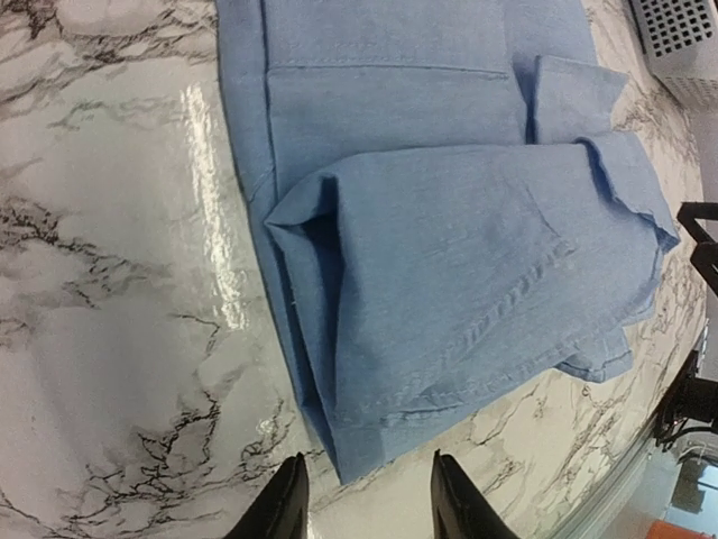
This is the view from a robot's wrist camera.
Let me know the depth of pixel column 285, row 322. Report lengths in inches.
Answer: I'd estimate 4.9 in.
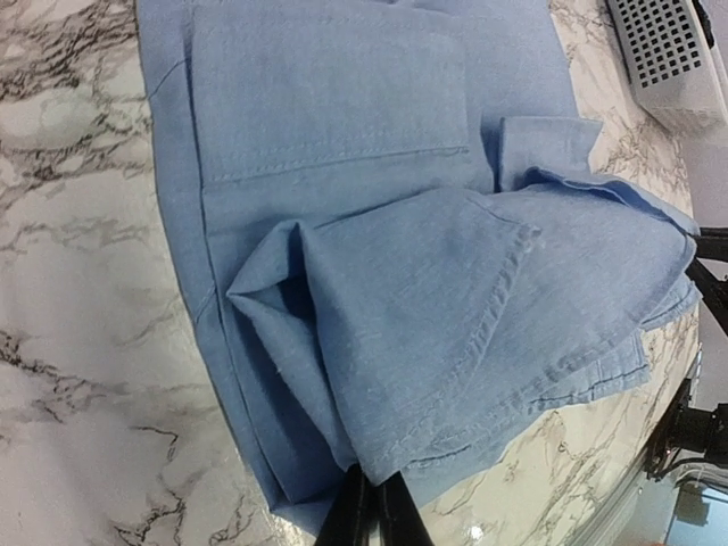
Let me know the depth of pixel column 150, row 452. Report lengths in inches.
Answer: I'd estimate 4.3 in.
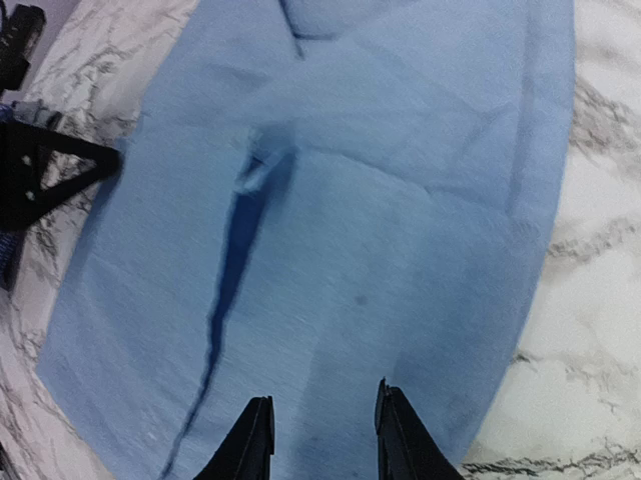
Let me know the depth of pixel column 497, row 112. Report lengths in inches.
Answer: I'd estimate 5.1 in.
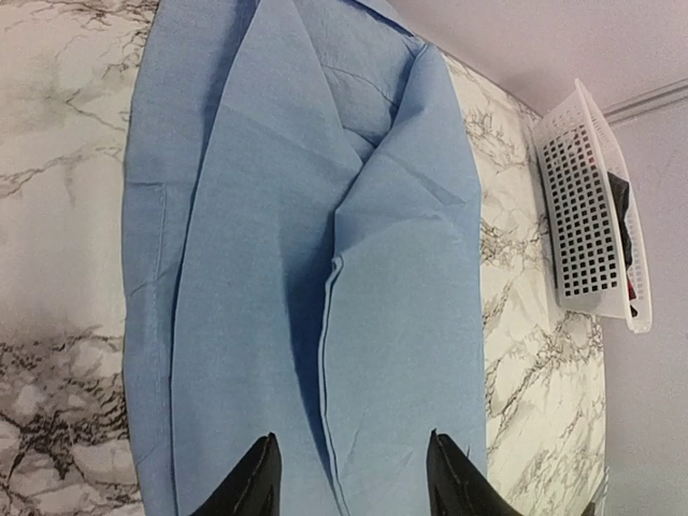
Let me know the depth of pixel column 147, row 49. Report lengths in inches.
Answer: I'd estimate 6.4 in.
